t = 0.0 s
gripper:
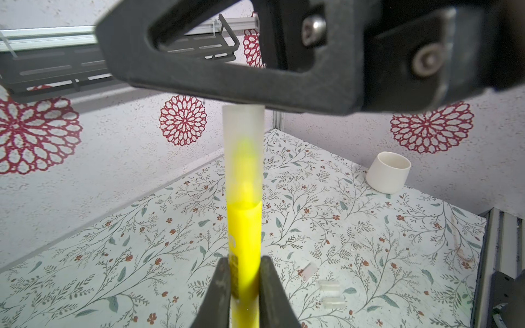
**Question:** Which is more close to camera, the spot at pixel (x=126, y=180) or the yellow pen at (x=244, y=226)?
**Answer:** yellow pen at (x=244, y=226)

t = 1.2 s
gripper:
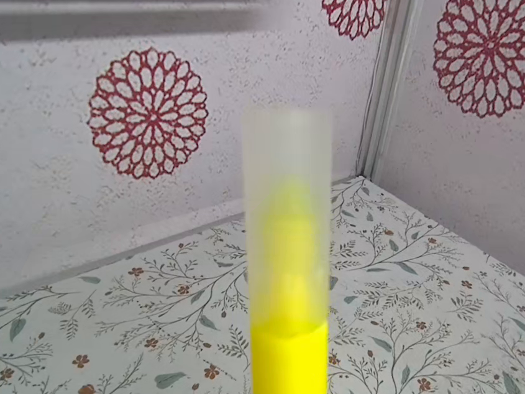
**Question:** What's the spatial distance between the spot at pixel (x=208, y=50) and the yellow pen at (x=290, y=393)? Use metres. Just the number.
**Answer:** 0.59

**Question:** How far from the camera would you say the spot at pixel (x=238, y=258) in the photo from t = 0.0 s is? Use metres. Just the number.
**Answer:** 0.08

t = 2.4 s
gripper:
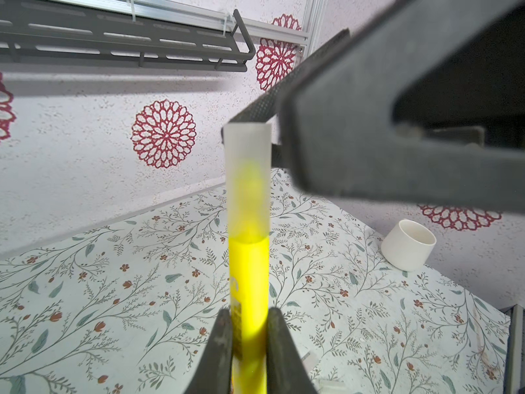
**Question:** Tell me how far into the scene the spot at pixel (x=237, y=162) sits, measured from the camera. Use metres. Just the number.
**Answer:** 0.07

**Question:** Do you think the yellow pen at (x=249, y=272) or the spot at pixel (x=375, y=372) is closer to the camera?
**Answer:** yellow pen at (x=249, y=272)

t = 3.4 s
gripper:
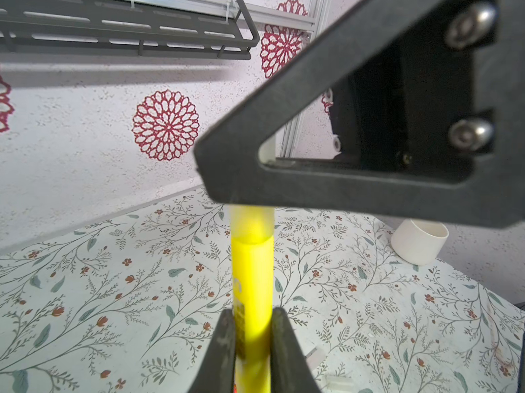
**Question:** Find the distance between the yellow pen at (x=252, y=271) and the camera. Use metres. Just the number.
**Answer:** 0.08

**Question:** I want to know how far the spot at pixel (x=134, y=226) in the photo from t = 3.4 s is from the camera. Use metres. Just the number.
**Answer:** 0.51

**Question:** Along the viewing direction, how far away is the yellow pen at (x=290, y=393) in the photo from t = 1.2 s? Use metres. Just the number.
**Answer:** 0.07

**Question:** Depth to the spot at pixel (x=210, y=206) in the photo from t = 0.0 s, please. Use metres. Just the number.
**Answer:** 0.55

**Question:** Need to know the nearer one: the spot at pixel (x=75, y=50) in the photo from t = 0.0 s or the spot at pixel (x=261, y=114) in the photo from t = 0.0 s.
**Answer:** spot at pixel (x=261, y=114) in the photo from t = 0.0 s

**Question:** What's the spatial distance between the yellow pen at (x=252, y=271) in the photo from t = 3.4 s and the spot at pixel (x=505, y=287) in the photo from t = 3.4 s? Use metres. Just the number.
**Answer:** 0.76

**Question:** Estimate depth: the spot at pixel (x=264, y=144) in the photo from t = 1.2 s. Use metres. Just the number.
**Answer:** 0.07

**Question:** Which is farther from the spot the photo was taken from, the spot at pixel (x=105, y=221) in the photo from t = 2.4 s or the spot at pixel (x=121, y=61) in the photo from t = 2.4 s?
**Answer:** spot at pixel (x=105, y=221) in the photo from t = 2.4 s

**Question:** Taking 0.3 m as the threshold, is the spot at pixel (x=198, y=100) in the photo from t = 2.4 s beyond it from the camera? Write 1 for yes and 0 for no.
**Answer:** 1

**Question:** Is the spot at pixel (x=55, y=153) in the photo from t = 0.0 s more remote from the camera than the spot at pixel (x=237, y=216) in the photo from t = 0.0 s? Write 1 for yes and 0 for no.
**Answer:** 1

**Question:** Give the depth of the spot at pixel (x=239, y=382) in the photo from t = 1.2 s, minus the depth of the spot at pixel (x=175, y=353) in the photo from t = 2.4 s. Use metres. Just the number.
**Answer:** 0.10

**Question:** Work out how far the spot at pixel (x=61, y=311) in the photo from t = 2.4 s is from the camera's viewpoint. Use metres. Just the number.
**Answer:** 0.35

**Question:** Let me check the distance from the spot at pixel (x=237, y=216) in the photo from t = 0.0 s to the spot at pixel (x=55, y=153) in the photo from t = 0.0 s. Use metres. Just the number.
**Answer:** 0.59

